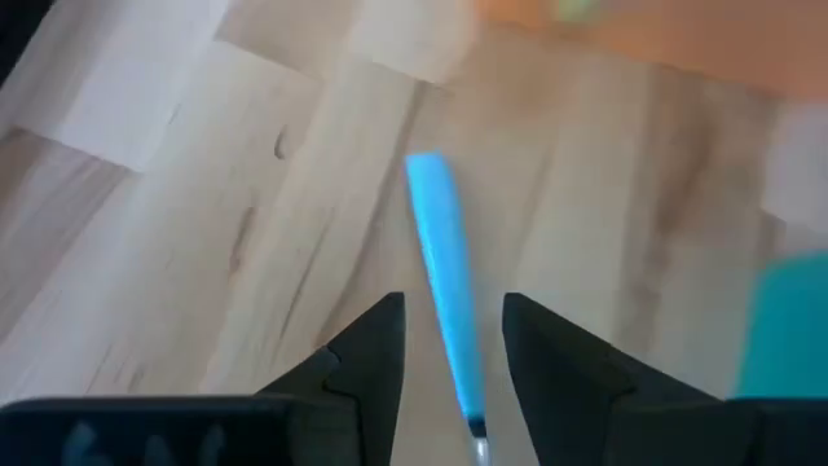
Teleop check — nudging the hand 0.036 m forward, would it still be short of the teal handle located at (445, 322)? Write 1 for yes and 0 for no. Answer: 0
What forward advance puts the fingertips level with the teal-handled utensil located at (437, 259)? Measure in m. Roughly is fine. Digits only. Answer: 0.03
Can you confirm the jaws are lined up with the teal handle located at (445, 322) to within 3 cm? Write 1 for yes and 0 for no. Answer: 1
